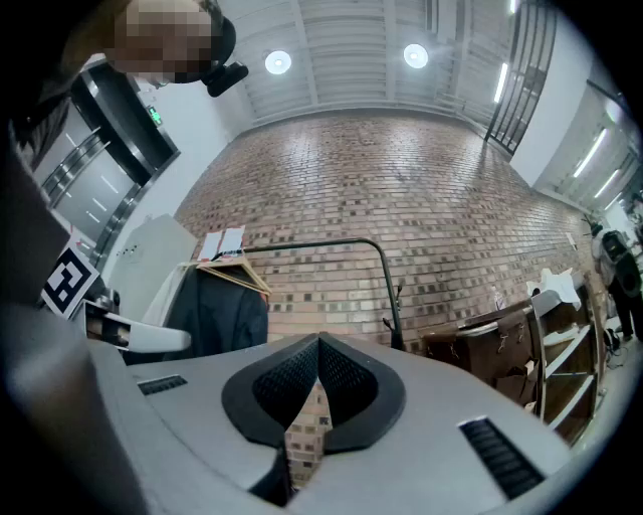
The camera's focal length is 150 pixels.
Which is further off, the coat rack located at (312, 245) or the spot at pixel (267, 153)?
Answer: The spot at pixel (267, 153)
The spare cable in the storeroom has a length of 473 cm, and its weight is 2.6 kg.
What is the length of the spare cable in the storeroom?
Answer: 473 cm
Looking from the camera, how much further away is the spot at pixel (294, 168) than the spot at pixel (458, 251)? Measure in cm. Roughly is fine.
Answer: 66 cm
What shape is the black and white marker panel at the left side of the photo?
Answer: The marker panel is square.
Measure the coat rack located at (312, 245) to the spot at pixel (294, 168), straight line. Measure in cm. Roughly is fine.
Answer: 121 cm
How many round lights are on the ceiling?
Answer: There are two round lights on the ceiling.
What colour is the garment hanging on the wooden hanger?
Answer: The garment on the hanger is a dark, nearly black colour.
